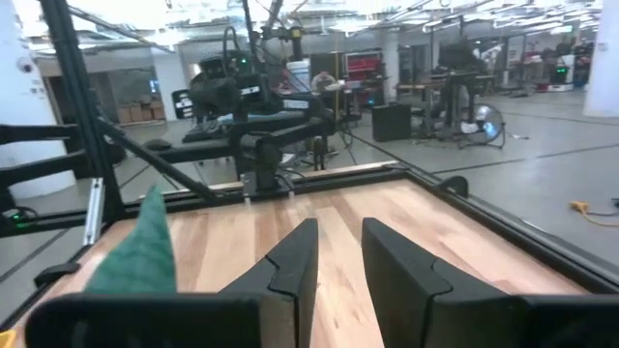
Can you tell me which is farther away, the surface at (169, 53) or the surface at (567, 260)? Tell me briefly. The farther one is the surface at (169, 53).
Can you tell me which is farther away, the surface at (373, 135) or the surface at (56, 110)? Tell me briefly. The farther one is the surface at (373, 135).
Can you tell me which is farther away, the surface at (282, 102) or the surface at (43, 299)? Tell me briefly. The farther one is the surface at (282, 102).
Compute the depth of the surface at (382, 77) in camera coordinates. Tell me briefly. 4.86 m, roughly.
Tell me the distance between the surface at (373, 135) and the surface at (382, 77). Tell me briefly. About 0.91 m apart.
